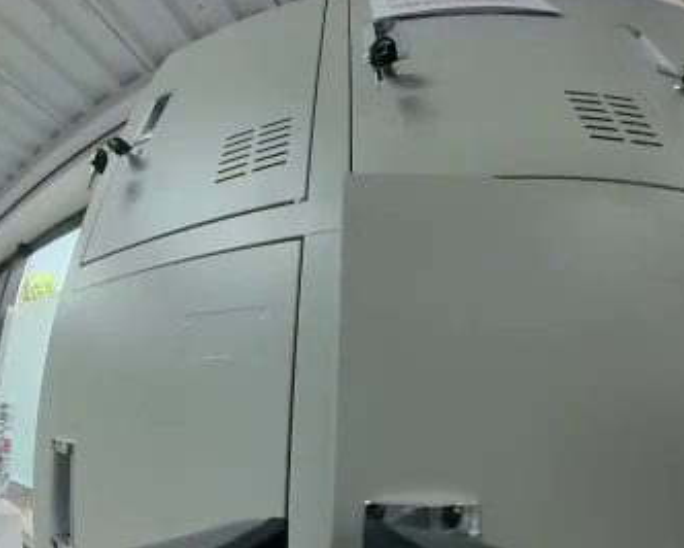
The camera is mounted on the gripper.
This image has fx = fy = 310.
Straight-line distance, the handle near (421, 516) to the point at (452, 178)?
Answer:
0.198 metres
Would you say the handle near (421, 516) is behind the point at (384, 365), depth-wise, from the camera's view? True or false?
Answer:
false
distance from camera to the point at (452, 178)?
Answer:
0.203 metres
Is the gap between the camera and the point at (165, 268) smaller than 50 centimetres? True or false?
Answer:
true
